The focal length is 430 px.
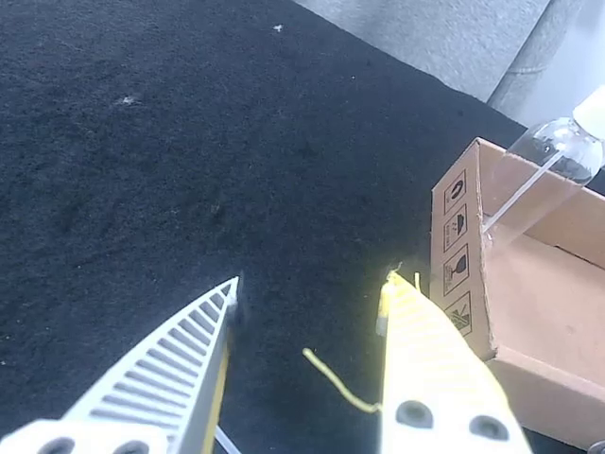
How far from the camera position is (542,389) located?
195mm

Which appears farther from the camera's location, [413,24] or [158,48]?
[413,24]

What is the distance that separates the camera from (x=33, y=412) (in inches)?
6.67

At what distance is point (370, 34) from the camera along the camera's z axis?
592mm

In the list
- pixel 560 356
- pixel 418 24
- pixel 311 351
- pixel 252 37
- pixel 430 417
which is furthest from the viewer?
pixel 418 24

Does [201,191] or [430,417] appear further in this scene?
[201,191]

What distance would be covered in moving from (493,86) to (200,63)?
1.448 ft

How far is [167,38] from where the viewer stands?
35.1cm

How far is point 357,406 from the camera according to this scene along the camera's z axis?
21.1 centimetres

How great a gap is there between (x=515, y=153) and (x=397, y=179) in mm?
87

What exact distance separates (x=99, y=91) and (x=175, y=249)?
0.439 ft

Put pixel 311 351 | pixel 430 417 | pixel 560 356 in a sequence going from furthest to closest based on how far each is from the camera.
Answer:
pixel 560 356 > pixel 311 351 > pixel 430 417

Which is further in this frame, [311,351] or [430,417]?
[311,351]

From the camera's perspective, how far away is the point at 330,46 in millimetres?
431

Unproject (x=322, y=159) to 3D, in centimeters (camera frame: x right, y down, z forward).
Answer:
(2.3, -4.7, 31.9)

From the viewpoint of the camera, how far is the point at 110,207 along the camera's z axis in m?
0.236

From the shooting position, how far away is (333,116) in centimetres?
35.7

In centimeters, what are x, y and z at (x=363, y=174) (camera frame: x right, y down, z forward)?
(5.4, -3.6, 32.2)

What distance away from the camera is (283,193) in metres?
0.285

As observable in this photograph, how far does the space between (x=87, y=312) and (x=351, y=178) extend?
0.641 ft

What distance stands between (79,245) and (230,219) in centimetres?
8.1

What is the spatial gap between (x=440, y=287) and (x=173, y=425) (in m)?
0.212

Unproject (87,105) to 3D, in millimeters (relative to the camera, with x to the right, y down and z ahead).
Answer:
(-132, -75, 277)
